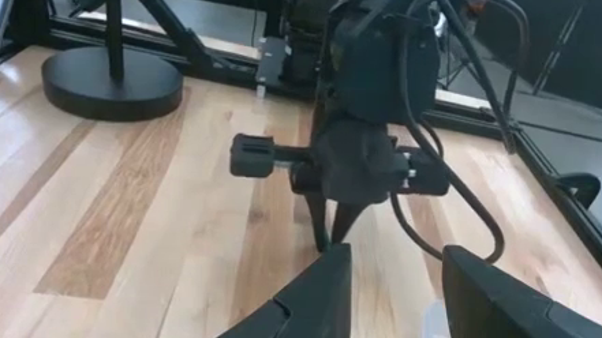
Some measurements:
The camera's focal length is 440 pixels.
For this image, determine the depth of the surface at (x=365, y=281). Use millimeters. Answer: 390 mm
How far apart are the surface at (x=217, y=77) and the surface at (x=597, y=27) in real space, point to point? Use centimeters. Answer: 389.5 cm
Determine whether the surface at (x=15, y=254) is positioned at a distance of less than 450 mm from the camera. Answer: yes
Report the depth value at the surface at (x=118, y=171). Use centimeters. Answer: 45.7 cm
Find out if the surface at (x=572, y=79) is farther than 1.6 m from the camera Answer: yes
